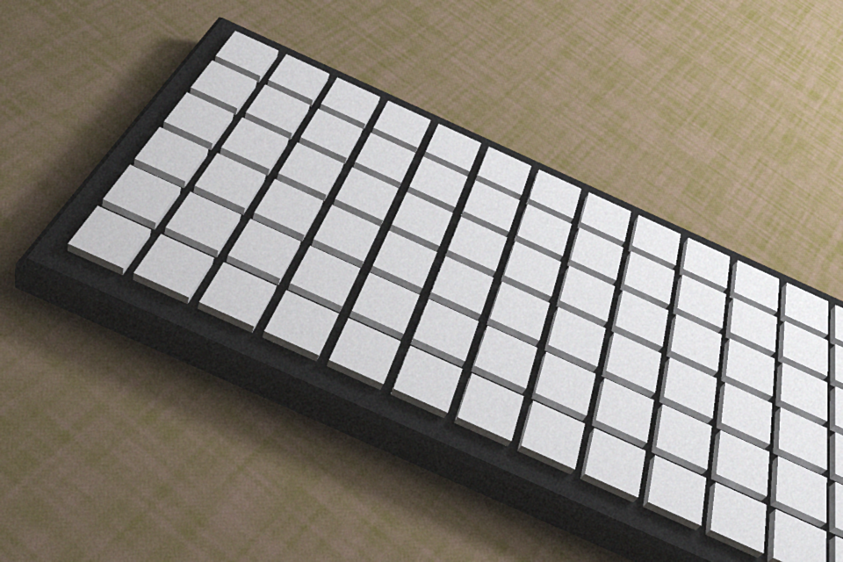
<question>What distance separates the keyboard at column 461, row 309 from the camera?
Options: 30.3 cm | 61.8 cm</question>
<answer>30.3 cm</answer>
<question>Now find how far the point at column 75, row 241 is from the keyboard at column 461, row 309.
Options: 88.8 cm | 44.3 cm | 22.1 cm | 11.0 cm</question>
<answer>11.0 cm</answer>
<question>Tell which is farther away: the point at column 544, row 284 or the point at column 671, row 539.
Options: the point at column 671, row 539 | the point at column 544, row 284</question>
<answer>the point at column 544, row 284</answer>
